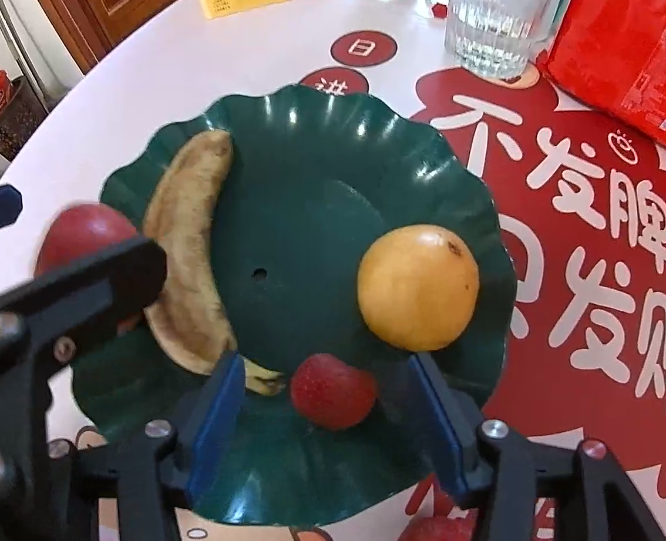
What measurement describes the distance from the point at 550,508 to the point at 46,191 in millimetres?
428

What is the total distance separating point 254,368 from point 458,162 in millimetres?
148

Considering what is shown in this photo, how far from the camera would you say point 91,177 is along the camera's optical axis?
234mm

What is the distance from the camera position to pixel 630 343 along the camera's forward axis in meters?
0.160

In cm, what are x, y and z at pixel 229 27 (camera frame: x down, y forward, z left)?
(-25.3, 30.0, 10.7)

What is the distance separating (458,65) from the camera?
0.827 feet

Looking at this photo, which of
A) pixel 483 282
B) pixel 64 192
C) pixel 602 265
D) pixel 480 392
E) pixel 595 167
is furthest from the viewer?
pixel 64 192

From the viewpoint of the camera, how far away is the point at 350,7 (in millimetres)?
299

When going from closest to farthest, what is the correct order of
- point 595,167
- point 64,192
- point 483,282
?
1. point 483,282
2. point 595,167
3. point 64,192

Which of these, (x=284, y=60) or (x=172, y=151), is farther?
(x=284, y=60)

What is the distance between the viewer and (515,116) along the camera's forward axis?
22.8 cm

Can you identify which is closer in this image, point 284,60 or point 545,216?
point 545,216

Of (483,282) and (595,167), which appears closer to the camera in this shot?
(483,282)

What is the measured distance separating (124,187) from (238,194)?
0.249ft

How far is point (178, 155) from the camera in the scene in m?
0.185

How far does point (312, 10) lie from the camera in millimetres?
300

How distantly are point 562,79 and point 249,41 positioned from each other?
0.940 feet

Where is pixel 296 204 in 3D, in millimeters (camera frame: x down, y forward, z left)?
(-37, 198, 20)

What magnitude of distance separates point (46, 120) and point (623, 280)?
546mm

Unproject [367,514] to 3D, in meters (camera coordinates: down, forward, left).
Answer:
(0.117, 0.142, -0.017)

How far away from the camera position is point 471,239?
0.169 m

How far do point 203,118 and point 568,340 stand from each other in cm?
25.8

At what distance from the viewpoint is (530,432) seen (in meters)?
0.150
